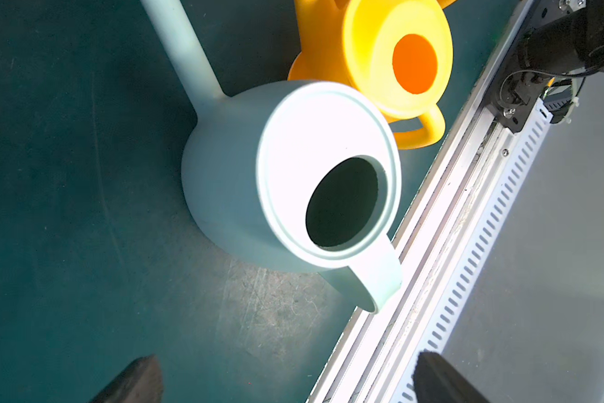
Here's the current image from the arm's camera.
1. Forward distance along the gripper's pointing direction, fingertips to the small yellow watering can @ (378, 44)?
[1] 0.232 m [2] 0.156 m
2
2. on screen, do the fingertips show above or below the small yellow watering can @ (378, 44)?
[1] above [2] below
2
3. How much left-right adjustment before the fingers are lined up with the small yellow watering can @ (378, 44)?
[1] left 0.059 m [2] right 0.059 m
2
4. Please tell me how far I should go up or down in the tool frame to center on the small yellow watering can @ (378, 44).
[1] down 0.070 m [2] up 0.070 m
2
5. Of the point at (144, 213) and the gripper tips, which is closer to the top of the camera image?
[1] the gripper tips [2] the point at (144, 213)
2
